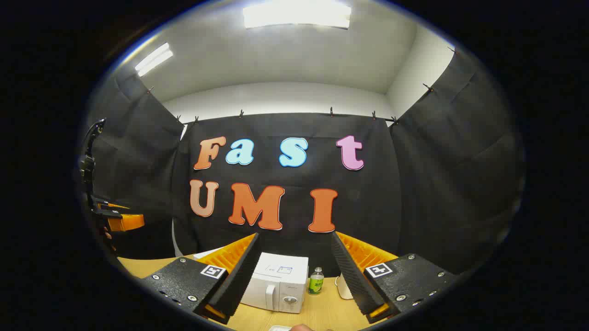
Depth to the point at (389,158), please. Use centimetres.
83.8 cm.
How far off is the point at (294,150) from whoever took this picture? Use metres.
0.902 m.
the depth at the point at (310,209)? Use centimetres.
76.9 cm.
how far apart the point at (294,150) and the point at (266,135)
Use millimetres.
244 mm.
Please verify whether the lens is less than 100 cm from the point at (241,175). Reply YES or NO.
YES.
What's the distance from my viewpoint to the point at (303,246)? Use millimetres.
704 mm.
